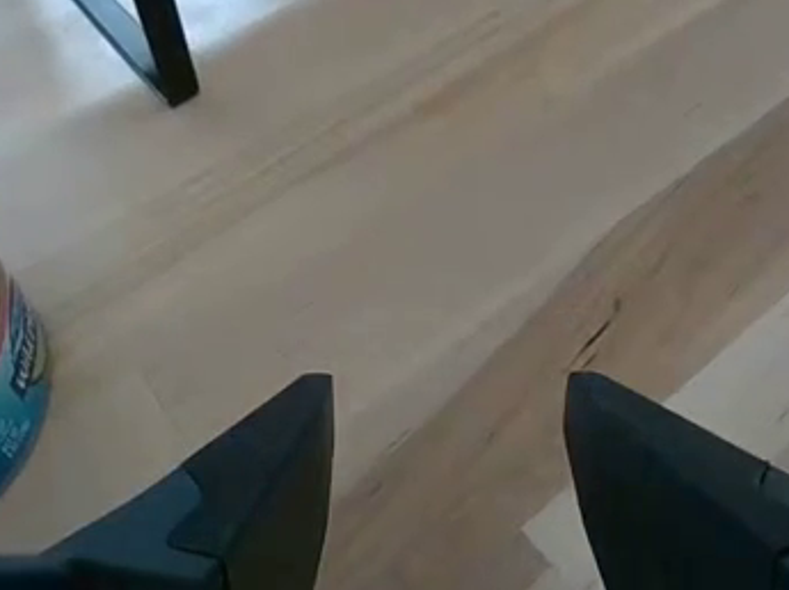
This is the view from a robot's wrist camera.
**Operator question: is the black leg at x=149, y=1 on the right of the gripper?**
no

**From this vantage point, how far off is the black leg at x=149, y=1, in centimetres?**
20.0

